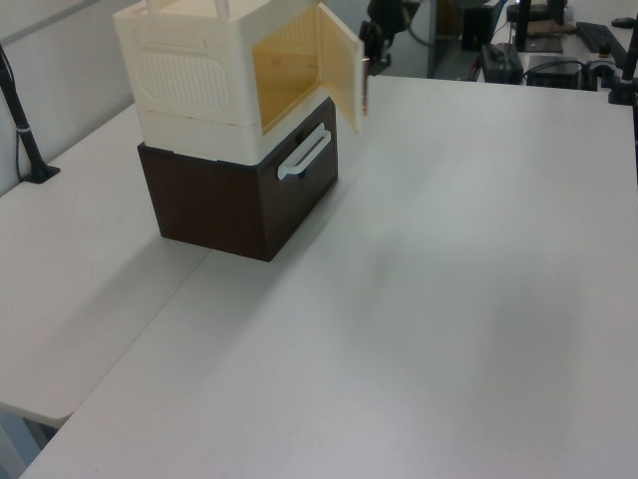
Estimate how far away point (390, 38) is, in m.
0.976
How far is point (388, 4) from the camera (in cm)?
94.2
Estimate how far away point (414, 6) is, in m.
0.955
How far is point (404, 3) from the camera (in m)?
0.956
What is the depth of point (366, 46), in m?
1.030
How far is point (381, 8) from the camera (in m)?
0.951
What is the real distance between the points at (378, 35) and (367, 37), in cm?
3.3
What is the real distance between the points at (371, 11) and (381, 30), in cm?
3.4
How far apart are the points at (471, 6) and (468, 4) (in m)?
0.006
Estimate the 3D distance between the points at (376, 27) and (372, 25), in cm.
1.2
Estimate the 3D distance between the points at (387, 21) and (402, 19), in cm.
2.4
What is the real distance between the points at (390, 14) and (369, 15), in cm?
3.9
